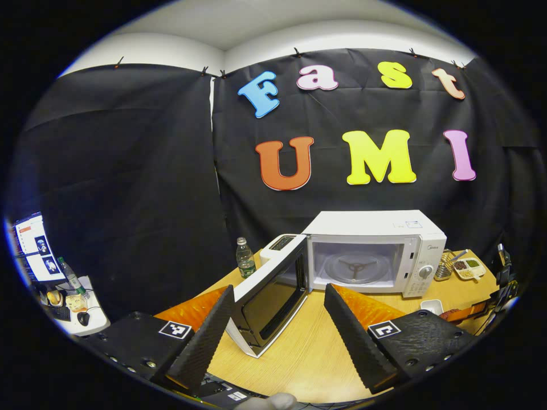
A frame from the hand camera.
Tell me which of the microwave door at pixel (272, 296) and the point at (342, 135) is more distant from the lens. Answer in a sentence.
The more distant is the point at (342, 135).
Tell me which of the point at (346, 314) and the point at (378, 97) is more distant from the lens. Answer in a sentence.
The more distant is the point at (378, 97).
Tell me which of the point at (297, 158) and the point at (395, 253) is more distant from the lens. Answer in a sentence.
The more distant is the point at (297, 158).
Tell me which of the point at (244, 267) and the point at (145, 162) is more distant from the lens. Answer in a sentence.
The more distant is the point at (145, 162).
